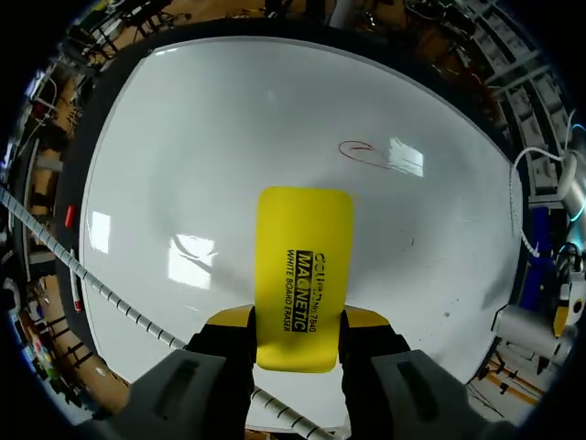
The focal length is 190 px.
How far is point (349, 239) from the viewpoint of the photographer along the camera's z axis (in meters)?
0.089

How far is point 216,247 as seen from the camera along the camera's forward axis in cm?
17.0

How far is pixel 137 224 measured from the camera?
16.0 centimetres

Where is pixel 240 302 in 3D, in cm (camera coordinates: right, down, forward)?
(-5.6, 7.5, 17.1)

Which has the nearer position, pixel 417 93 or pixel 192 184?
pixel 192 184

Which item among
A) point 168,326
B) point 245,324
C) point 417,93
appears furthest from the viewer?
point 417,93

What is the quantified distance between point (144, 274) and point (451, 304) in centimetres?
40.5

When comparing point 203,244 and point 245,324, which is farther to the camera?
point 203,244

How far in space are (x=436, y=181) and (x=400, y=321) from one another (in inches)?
7.01

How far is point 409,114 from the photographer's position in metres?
0.189

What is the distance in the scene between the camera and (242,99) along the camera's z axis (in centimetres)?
17.2

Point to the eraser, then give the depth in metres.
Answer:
(302,266), 0.087 metres

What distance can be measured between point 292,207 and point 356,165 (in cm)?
12.3

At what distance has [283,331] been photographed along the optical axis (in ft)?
0.277

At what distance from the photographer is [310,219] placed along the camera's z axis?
0.292ft

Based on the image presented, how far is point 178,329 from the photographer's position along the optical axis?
0.537ft

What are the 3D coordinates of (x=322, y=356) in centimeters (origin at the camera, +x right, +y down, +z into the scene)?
(1.3, 6.8, 8.3)

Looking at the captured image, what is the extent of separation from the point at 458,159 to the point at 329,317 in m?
0.281
